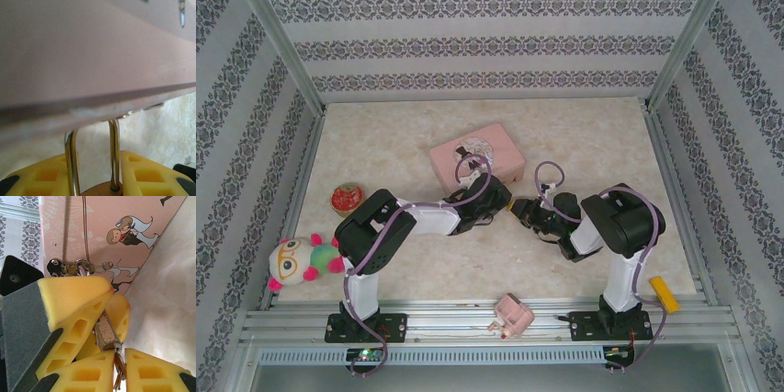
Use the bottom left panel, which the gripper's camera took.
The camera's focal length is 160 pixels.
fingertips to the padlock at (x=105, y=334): 16 mm
